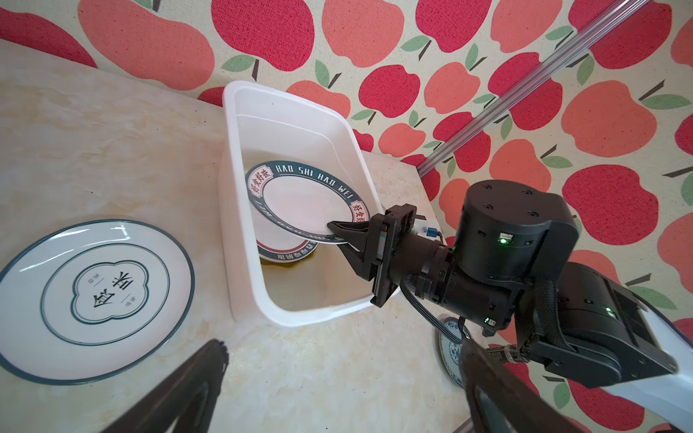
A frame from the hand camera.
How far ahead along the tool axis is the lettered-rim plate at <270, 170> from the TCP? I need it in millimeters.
271 millimeters
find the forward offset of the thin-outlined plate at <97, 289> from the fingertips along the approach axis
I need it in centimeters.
17.2 centimeters
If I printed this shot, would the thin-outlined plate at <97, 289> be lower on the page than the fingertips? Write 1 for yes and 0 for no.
0
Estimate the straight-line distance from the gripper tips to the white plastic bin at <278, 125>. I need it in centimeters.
41.0 centimeters
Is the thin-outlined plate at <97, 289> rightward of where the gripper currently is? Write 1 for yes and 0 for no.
0
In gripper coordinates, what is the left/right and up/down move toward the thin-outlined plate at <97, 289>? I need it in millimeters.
left 301 millimeters and down 129 millimeters
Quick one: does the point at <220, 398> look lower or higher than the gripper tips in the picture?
lower
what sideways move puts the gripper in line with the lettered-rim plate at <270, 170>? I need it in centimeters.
left 9.5 centimeters
